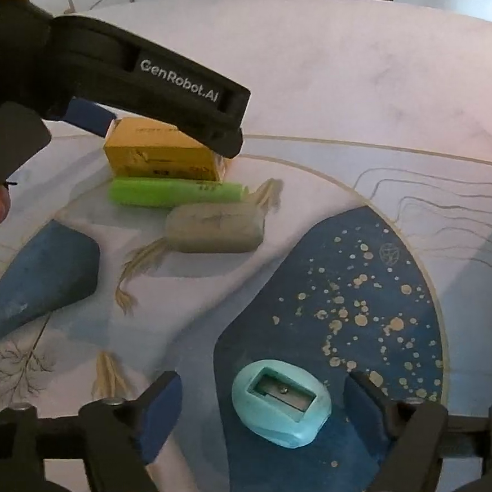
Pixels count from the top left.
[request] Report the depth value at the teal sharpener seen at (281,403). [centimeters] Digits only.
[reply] 14.9
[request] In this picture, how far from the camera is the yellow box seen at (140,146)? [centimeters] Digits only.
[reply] 22.3
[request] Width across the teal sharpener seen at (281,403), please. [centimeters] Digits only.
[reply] 3.7
